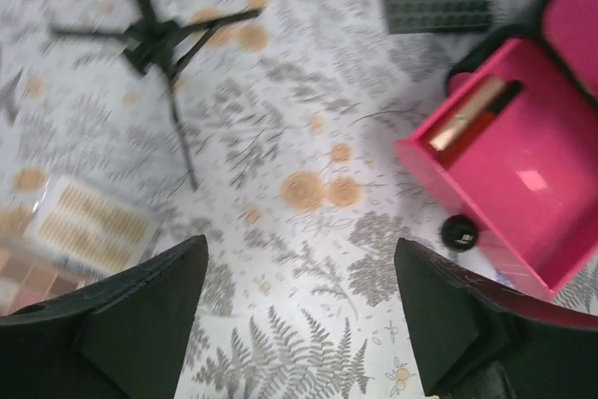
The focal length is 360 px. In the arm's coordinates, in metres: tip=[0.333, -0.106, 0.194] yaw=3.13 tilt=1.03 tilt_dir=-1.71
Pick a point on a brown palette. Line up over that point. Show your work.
Brown palette: pixel (3, 278)
Where the gripper would land: (259, 252)
Error right in the image ≈ -0.202 m
Error up in the image ≈ -0.022 m
Image right, in the arm's axes = (cos(yaw), sin(yaw)) = (cos(3.13), sin(3.13)) = (-1.000, 0.012)
Image up, in the arm's axes = (-sin(yaw), cos(yaw)) = (-0.012, -1.000)
Move = error right · image right + error up · image up = -0.202 · (-1.000, 0.012) + (-0.022) · (-0.012, -1.000) = (0.202, 0.020) m
Target = tip + move = (0.333, -0.106) + (0.202, 0.020) = (0.535, -0.086) m
Distance to move = √(0.202² + 0.020²) = 0.203 m
Lined up already (within 0.02 m)? 0.203 ≥ 0.02, so no
